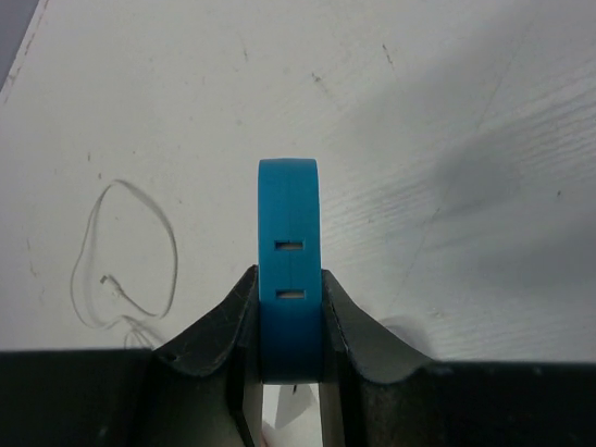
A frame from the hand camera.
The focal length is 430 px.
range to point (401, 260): 21.1 centimeters
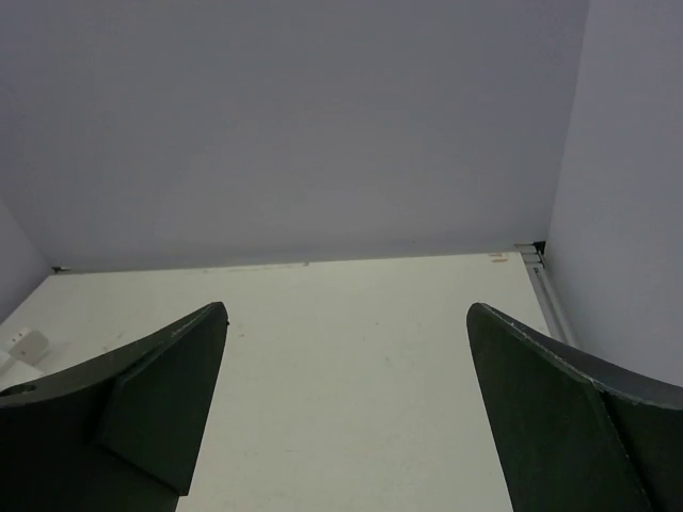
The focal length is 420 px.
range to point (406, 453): 55.6 centimeters
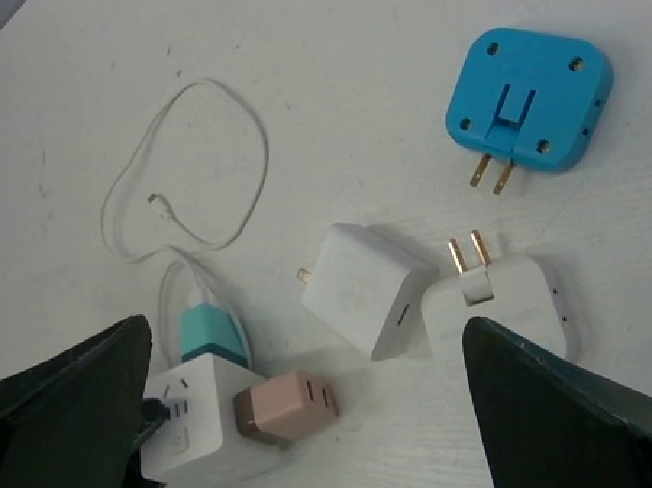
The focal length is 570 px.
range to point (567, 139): 24.2 centimeters
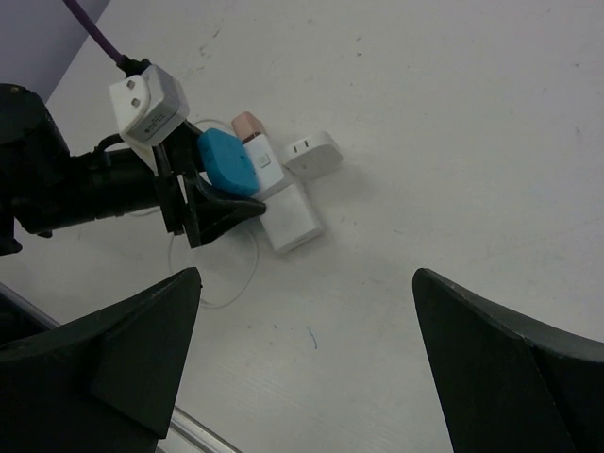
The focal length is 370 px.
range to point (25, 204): 28.4 centimeters
